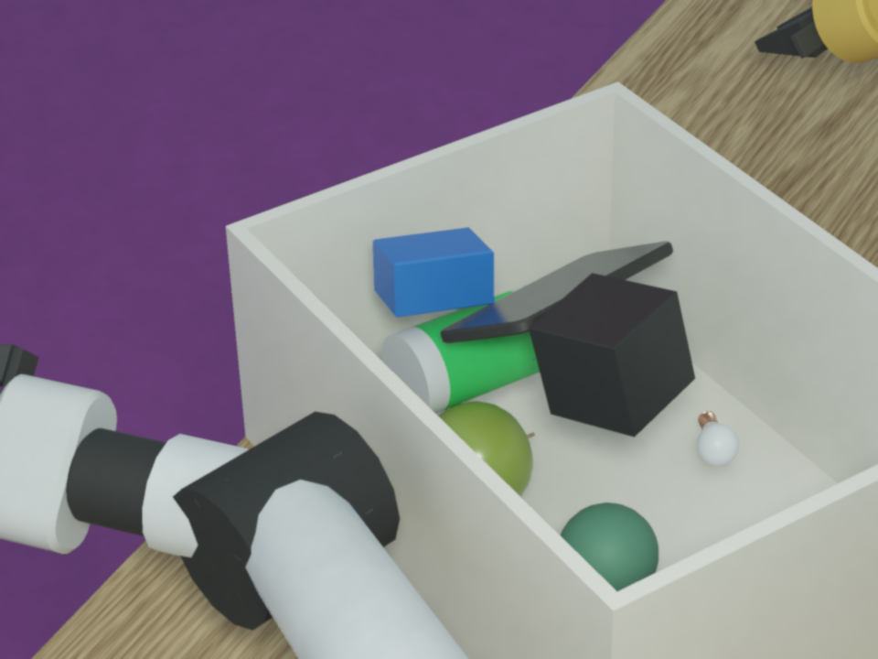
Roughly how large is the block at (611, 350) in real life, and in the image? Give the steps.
Real size: about 10.2 cm
Edge pixels: (595, 274), (629, 436)
Size in the image = sqrt((629 - 595)^2 + (436 - 274)^2) = 166 px
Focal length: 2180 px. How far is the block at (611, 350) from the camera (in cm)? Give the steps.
Depth = focal length * real size / size in the image = 2180 * 10.2 / 166 = 134.0 cm
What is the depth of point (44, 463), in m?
1.21
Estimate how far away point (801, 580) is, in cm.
115.7
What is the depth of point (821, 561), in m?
1.16
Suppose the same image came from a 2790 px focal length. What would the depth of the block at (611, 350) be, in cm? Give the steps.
Depth = focal length * real size / size in the image = 2790 * 10.2 / 166 = 171.4 cm
